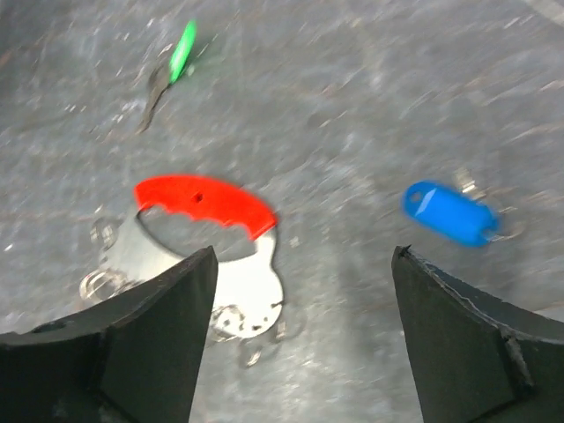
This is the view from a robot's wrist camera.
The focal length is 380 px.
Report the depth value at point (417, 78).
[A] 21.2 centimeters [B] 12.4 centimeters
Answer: A
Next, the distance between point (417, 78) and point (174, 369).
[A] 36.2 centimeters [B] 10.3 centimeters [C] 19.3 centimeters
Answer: C
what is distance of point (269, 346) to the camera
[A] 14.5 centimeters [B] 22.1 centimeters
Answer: B
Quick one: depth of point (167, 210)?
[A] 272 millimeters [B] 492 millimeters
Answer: A
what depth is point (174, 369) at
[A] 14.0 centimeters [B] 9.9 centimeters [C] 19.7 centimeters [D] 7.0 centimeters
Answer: B
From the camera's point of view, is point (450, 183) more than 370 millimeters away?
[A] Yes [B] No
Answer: B
